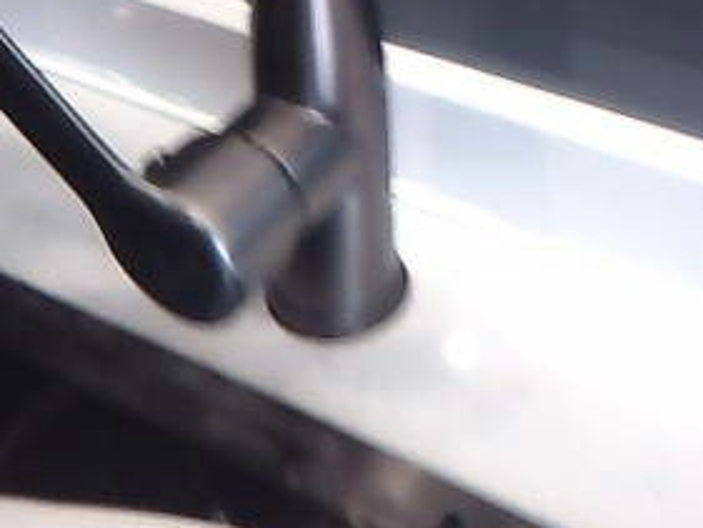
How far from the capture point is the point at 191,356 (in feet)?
1.24

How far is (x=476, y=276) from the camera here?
1.298 ft

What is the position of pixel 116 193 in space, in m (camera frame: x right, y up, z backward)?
(-0.059, 0.018, -0.296)

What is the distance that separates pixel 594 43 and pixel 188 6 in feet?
0.53

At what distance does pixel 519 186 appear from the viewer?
392mm

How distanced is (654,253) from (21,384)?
20.5cm

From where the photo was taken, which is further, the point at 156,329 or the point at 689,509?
the point at 156,329

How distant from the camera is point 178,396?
364 millimetres

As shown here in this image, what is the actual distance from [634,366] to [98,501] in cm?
16.4

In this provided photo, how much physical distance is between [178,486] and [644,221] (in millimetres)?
165

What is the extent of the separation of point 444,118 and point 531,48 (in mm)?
40

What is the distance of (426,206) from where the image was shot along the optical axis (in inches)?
16.56

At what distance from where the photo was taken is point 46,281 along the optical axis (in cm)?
40.9

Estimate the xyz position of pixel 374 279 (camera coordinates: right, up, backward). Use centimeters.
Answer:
(0.7, -0.5, -36.7)

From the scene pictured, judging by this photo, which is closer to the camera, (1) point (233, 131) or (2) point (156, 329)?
(1) point (233, 131)

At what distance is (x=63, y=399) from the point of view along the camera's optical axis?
0.37m

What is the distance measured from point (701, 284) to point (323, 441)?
13.4cm

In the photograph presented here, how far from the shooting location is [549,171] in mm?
381

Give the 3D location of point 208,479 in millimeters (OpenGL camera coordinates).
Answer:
(-39, -60, -341)

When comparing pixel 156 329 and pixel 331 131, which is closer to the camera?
pixel 331 131

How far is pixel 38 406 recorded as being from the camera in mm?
368
